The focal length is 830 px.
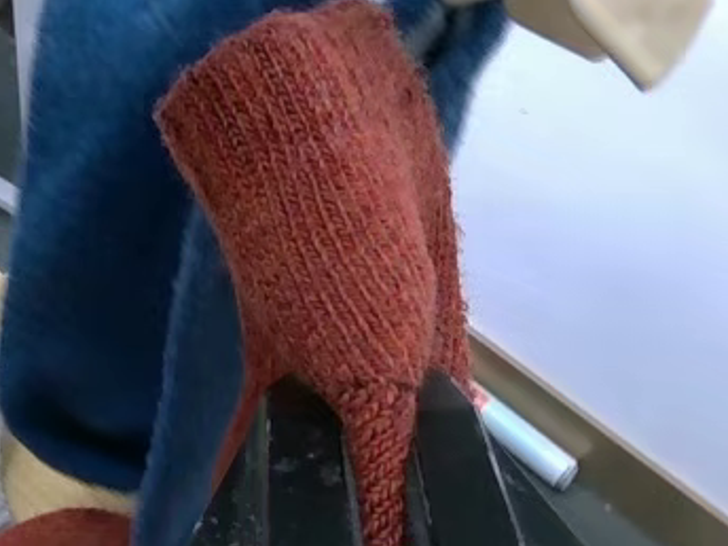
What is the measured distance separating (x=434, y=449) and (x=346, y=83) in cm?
3.7

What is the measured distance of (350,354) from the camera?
0.246 feet

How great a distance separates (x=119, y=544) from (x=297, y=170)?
17.8cm

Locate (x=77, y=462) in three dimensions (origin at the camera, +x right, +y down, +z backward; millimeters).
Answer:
(-82, 54, -228)

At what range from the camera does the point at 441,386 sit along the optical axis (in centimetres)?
7.9

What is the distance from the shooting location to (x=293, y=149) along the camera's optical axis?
0.079m

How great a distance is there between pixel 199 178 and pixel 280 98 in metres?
0.012

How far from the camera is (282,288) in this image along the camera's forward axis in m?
0.078

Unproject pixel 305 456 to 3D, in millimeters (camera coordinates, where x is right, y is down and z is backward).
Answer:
(-5, 15, -69)

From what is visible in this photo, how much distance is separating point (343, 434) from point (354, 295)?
1.3 centimetres

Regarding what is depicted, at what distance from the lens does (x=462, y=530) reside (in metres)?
0.065

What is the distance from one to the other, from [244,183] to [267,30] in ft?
0.051

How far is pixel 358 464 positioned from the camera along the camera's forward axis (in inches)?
2.76

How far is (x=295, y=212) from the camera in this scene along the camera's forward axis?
0.257 ft

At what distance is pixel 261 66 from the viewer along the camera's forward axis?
8.1cm

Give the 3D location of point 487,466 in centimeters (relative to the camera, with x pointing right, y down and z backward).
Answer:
(1.0, 1.6, -7.0)

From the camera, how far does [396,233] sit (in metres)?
0.080

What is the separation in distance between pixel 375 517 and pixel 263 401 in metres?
0.015
